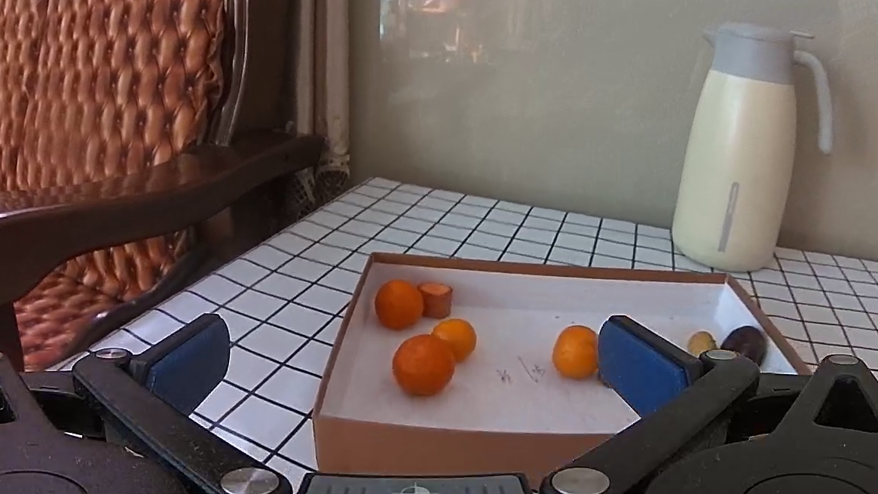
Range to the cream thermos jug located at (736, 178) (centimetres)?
Its depth is about 54.3cm.
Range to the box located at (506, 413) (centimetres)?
Its depth is about 36.2cm.
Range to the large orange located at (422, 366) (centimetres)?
Its depth is about 36.6cm.
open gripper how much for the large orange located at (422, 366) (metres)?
0.044m
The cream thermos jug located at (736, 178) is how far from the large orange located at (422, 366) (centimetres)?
Best guess: 40.8cm.
